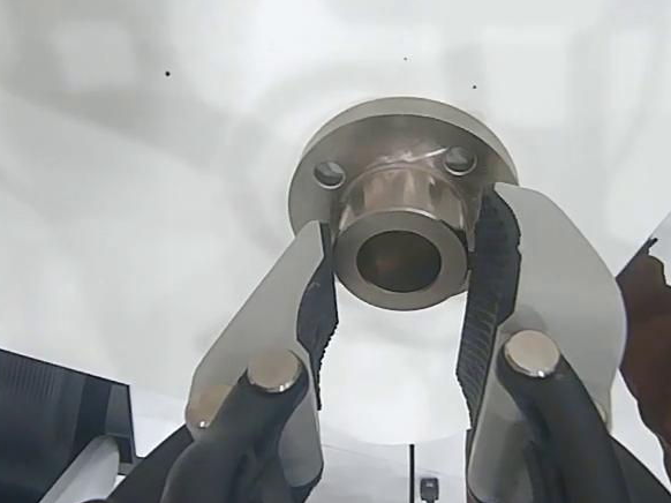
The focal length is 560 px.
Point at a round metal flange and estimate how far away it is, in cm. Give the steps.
Pixel: (398, 178)
Edge pixels: (350, 291), (440, 104)
Apparent span = √((440 − 350)² + (291 − 104)²) = 208 px
Actual span ≈ 4.6 cm
Distance from the camera = focal length × actual span / apparent span = 560 × 4.6 / 208 = 12.4 cm
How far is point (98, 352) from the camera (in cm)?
19.0
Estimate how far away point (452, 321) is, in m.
0.168
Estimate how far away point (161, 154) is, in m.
0.137
